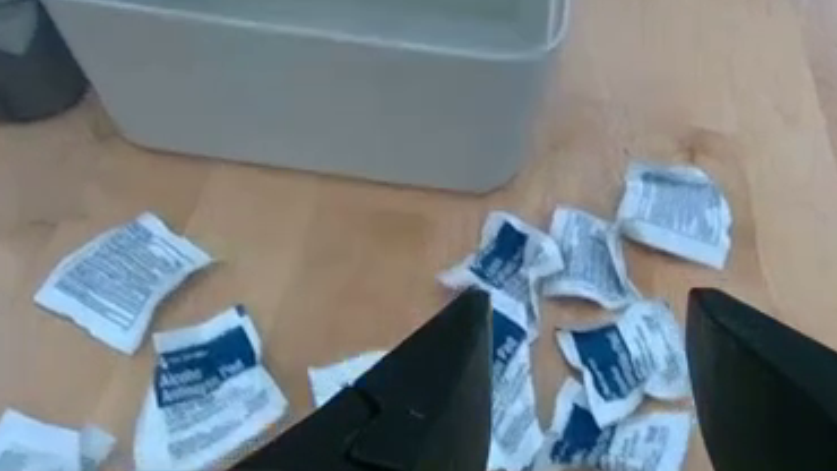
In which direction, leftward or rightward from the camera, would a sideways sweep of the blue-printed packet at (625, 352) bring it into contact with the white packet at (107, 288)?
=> leftward
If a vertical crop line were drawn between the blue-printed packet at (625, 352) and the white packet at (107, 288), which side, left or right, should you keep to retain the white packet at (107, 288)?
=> left
